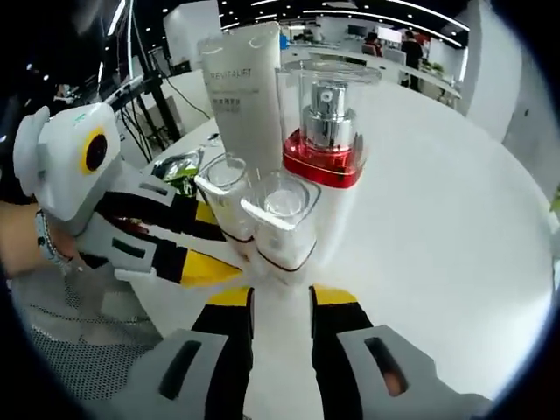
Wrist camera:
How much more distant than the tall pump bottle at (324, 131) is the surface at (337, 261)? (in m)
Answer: 0.108 m
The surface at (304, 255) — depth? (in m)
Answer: 0.091 m
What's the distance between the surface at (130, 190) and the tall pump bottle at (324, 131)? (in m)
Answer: 0.143 m
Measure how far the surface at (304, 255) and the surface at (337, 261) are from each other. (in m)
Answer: 0.100 m
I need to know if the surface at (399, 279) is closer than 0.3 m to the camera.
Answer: yep
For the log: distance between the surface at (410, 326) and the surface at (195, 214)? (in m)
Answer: 0.227 m
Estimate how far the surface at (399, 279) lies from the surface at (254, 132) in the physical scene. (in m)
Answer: 0.189 m
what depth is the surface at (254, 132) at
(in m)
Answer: 0.101 m
